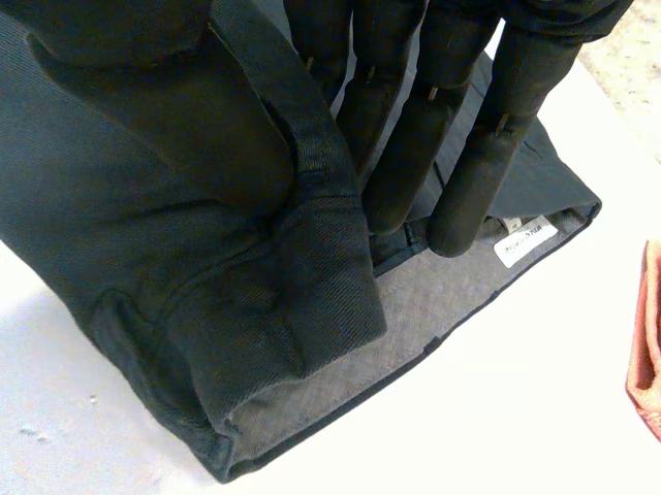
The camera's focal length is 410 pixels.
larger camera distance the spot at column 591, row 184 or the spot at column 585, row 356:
the spot at column 591, row 184
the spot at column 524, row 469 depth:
198 millimeters
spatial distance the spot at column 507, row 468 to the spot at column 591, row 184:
321 millimeters
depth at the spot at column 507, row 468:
193 millimeters
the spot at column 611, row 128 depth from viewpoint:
538 millimeters
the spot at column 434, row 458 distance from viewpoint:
176 millimeters
